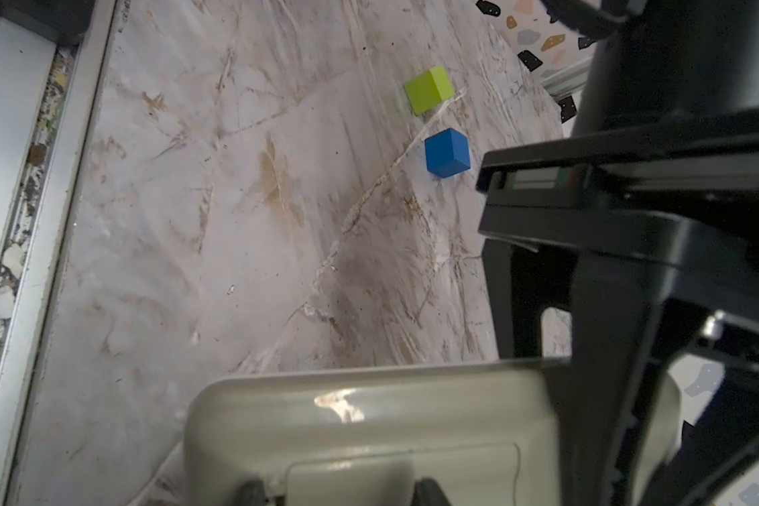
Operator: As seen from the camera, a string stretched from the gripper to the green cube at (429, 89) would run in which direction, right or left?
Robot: right
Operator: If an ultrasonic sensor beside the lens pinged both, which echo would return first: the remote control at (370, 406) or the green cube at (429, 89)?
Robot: the remote control
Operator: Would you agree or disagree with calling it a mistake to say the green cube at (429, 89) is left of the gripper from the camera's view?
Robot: agree
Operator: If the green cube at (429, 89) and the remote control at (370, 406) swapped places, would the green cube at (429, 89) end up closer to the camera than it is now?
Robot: yes
